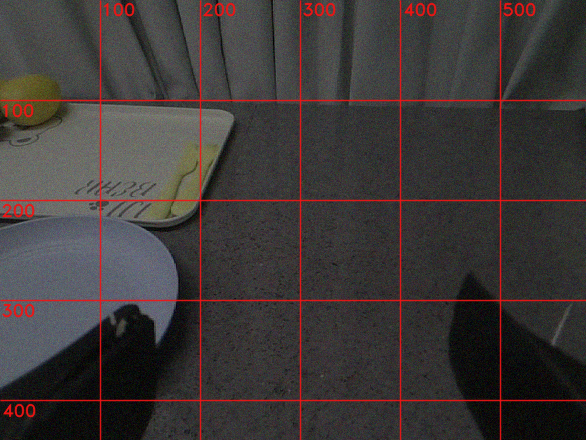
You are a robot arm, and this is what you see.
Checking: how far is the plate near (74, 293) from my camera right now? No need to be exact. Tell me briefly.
About 38 cm from the camera.
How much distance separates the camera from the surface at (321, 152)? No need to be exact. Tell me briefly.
Its depth is about 58 cm.
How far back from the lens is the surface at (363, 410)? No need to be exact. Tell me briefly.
About 30 cm.
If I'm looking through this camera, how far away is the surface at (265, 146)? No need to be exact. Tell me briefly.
I'd say 60 cm.
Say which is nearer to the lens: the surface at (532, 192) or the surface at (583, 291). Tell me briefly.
Pretty sure it's the surface at (583, 291).
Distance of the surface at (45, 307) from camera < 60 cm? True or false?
true
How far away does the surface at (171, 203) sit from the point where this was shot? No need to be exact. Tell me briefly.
I'd estimate 48 cm.
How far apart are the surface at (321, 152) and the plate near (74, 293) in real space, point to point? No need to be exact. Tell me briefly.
~33 cm
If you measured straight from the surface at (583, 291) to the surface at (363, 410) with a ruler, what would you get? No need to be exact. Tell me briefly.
Roughly 23 cm in a straight line.
